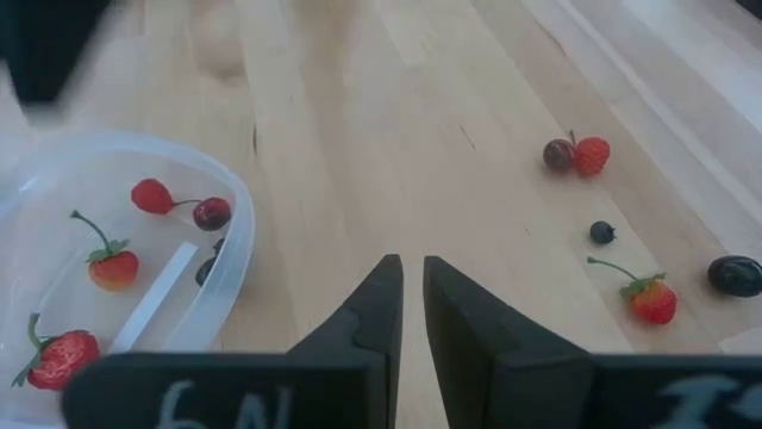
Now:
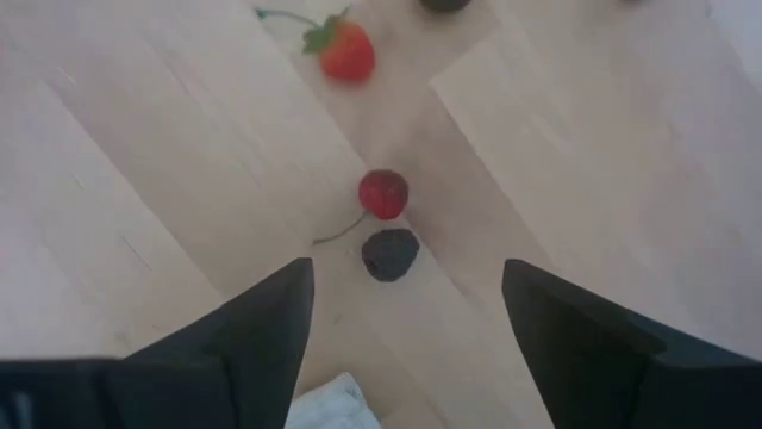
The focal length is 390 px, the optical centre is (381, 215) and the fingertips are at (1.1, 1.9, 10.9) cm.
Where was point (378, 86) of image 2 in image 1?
[670, 332]
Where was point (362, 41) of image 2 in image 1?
[672, 298]
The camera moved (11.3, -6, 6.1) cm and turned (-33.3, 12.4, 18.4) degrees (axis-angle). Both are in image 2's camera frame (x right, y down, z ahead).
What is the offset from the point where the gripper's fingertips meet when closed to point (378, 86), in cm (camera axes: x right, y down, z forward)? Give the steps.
In image 1: (670, 332)
Lens distortion: small
Without the rotation = (670, 332) rotated by (33.3, -12.4, -18.4) degrees = (553, 22)
Disparity in x = 553 − 378 = 175 px
Pixels from centre = 553 − 381 = 172 px
Depth = (focal length × move right − pixels from centre × move ahead) ÷ disparity = (390 × 11.3 − 172 × 6.1) ÷ 175 = (4407 − 1049.2) ÷ 175 = 3357.8 ÷ 175 = 19.2 cm
Right of the camera = (x − centre x) × depth ÷ focal length = (378 − 381) × 19.2 ÷ 390 = -0.1 cm
Down from the camera = (y − centre y) × depth ÷ focal length = (86 − 215) × 19.2 ÷ 390 = -6.4 cm
Offset = (right, down, depth) − fingertips = (-0.1, -6.4, 19.2) − (1.1, 1.9, 10.9) = (-1.2, -8.3, 8.3) cm
Is that point where the fingertips would close? no
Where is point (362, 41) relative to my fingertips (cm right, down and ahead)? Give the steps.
In image 1: (672, 298)
Lens distortion: small
Without the rotation = (672, 298) rotated by (33.3, -12.4, -18.4) degrees = (555, -15)
Disparity in x = 555 − 362 = 193 px
Pixels from centre = 555 − 381 = 174 px
Depth = (focal length × move right − pixels from centre × move ahead) ÷ disparity = (390 × 11.3 − 174 × 6.1) ÷ 193 = (4407 − 1061.4) ÷ 193 = 3345.6 ÷ 193 = 17.3 cm
Right of the camera = (x − centre x) × depth ÷ focal length = (362 − 381) × 17.3 ÷ 390 = -0.8 cm
Down from the camera = (y − centre y) × depth ÷ focal length = (41 − 215) × 17.3 ÷ 390 = -7.7 cm
Offset = (right, down, depth) − fingertips = (-0.8, -7.7, 17.3) − (1.1, 1.9, 10.9) = (-1.9, -9.6, 6.4) cm
Is that point where the fingertips would close? no
